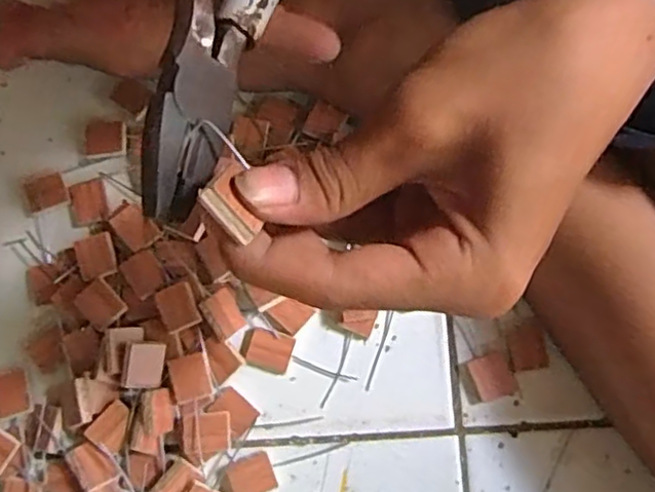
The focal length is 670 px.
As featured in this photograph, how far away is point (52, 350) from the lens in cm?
36.7

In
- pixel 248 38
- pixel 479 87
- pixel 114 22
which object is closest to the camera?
pixel 479 87

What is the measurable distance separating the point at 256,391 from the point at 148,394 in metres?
0.057

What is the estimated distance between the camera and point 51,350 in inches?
14.42

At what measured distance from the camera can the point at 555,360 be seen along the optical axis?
1.176 feet

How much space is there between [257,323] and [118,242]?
0.088 m

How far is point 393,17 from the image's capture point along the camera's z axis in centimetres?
24.2

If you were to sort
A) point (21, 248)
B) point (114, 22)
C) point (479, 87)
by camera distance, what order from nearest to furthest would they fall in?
point (479, 87) → point (114, 22) → point (21, 248)

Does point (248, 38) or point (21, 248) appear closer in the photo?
point (248, 38)

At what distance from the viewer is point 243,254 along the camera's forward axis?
0.193 meters

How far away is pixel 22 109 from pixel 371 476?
0.292 m

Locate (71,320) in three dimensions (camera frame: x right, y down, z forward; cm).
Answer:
(-13.9, 4.1, 36.0)

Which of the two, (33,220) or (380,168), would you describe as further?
(33,220)

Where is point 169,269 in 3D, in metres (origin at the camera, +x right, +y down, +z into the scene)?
(-0.087, 0.013, 0.366)

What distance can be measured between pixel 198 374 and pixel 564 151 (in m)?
0.233

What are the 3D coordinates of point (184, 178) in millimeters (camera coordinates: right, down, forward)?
(-46, -21, 214)

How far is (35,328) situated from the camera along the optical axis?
0.369 m

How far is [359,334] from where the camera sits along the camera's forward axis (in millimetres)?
370

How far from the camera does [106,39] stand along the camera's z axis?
34.1cm

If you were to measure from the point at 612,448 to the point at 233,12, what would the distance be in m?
0.293

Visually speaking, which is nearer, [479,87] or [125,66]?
[479,87]

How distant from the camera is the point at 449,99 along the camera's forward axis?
0.183m

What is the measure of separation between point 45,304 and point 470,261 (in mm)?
265
